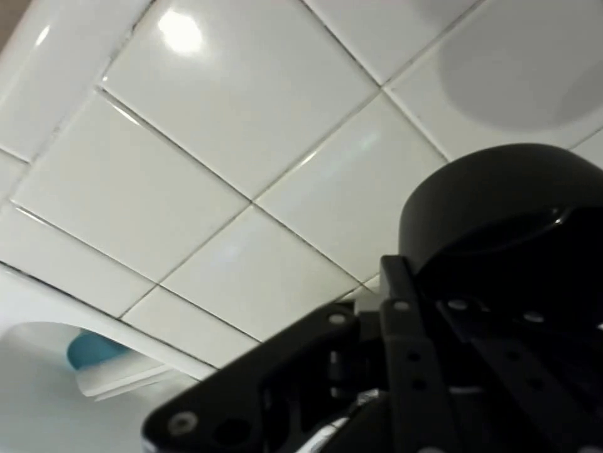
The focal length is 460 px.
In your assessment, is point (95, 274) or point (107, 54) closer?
point (107, 54)

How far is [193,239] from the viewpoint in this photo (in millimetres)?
333

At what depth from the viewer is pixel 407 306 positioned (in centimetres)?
12.4

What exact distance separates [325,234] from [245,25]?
5.79 inches

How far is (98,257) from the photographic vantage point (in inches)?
13.61

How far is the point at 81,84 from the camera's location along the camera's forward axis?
0.27 meters

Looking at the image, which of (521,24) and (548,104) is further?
(548,104)

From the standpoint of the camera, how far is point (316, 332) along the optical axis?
0.11 meters

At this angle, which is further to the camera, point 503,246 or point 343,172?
point 343,172

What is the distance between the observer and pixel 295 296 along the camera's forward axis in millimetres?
372

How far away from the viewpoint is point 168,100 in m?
0.27

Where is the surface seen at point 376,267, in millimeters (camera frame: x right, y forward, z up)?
(58, 350, -32)

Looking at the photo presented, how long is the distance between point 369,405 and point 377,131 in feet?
0.68

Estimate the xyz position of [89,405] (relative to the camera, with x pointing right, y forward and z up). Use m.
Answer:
(-0.325, 0.725, -0.275)

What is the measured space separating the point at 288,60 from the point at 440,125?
0.10 meters

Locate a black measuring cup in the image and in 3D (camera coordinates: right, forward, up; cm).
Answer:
(484, 195), at (6.0, 14.9, 1.0)

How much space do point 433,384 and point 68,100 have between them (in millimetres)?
263

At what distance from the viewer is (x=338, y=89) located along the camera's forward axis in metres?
0.26
